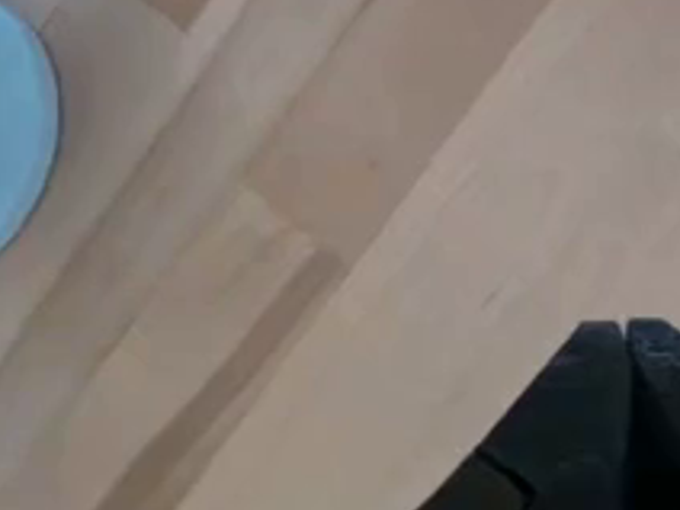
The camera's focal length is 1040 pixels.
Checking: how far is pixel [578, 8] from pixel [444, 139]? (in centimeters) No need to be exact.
5 cm.
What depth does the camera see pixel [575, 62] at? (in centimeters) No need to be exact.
28 cm.
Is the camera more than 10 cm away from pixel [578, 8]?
Yes.
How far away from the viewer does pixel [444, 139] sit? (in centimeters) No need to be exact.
29 cm.
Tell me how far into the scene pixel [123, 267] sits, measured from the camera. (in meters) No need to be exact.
0.32 m.
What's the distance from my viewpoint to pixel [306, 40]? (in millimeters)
312 mm.
